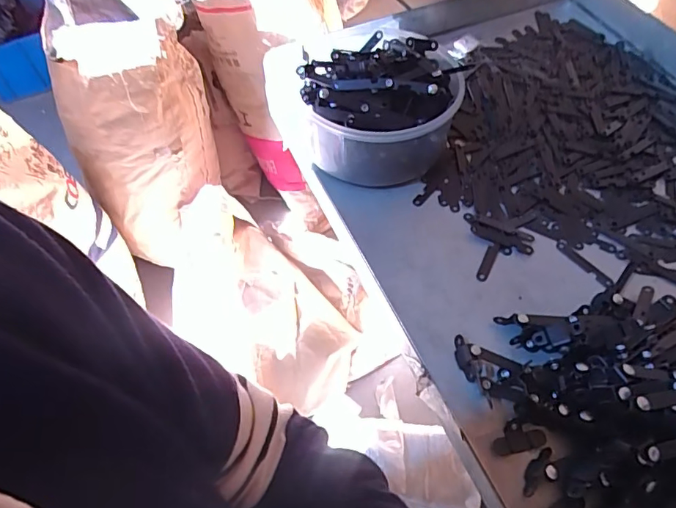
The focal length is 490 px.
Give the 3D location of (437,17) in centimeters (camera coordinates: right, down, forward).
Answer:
(11.4, -27.1, 56.8)

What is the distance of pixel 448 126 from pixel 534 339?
225mm

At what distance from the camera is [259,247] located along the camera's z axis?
1.205 meters

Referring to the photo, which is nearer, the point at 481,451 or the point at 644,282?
the point at 481,451

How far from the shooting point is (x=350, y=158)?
0.421 meters

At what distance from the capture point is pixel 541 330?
0.340m

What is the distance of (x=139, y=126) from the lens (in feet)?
3.469

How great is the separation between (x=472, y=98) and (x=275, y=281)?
703mm

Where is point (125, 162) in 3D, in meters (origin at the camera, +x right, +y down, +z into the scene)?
(-0.476, -0.205, 1.105)

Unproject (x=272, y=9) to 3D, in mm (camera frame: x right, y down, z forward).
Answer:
(-152, -566, 1145)

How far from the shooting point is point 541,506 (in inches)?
11.89

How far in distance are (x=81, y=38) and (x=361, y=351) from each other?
0.932 m

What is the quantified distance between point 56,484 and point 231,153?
4.725ft

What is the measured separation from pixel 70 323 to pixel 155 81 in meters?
0.943

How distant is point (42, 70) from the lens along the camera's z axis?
69.36 inches

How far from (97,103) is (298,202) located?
62.3 centimetres

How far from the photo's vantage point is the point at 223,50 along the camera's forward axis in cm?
123.4

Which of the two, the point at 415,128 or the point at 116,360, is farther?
the point at 415,128

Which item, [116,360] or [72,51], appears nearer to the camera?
[116,360]

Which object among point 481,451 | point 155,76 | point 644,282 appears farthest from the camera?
point 155,76

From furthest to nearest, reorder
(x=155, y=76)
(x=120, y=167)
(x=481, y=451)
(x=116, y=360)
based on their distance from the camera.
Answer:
(x=120, y=167), (x=155, y=76), (x=481, y=451), (x=116, y=360)

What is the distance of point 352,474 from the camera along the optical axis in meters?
0.304

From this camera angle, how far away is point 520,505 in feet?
0.997
